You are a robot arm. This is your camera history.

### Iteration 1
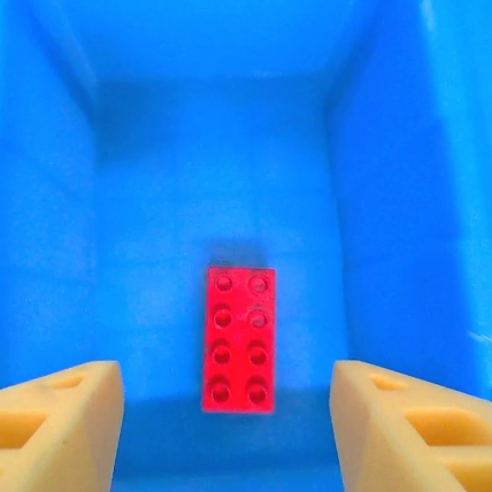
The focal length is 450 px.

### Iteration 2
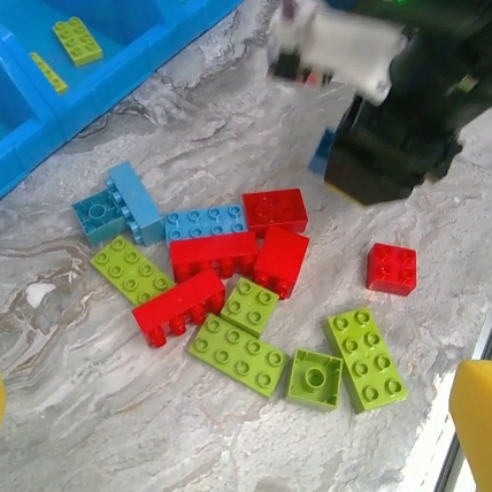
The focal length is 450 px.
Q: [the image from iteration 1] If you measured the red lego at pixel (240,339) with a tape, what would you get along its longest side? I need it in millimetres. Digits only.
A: 64
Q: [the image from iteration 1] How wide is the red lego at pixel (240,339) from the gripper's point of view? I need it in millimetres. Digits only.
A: 31
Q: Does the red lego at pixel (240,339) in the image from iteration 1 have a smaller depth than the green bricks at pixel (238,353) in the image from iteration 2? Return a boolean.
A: True
